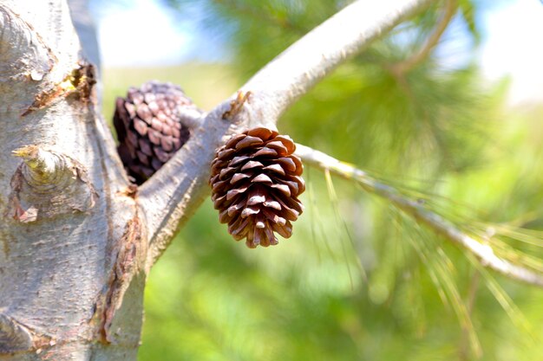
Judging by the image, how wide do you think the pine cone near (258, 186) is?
5.7 cm
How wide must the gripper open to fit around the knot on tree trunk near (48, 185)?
5.2 cm
